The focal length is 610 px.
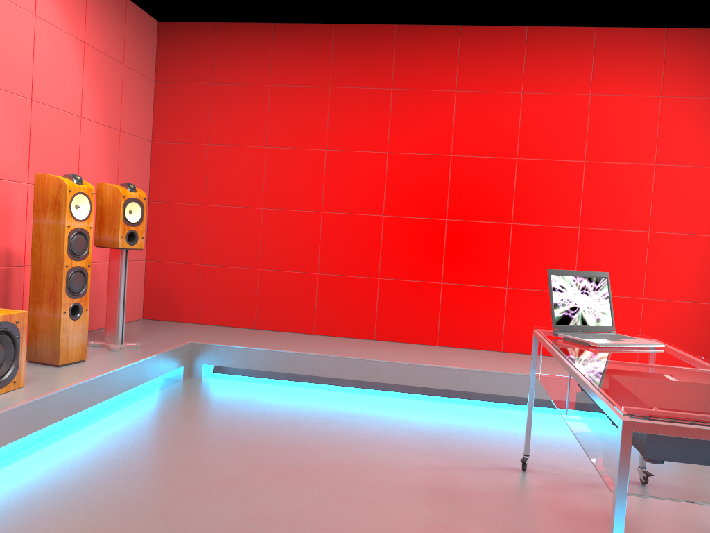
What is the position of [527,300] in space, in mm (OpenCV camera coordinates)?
(1333, 265, 4739)

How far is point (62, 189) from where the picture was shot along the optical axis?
10.8ft

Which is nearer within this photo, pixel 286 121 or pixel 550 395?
pixel 550 395

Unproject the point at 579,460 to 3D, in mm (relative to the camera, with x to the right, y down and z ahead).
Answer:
(1148, 989, 3137)

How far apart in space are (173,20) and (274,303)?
8.20 feet

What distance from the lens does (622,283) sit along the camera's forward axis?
4629 millimetres

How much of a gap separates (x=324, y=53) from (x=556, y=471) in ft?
11.6

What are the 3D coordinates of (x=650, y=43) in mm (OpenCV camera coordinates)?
(2180, -1647, 4543)

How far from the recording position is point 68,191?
10.8 ft

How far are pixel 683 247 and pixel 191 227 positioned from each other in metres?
3.85

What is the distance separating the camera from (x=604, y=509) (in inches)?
101

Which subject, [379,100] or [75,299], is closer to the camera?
[75,299]

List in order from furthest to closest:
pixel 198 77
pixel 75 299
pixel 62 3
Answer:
pixel 198 77
pixel 62 3
pixel 75 299

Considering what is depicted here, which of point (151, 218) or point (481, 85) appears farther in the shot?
point (151, 218)

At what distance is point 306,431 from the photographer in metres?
3.31

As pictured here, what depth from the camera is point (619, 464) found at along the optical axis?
141 cm

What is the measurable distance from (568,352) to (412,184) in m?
2.80

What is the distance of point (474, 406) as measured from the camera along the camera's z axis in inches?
160

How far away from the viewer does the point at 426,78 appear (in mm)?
4804

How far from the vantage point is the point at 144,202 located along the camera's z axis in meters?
3.97

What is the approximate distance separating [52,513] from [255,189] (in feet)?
10.6

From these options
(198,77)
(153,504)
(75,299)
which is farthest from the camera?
(198,77)

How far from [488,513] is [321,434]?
1108mm
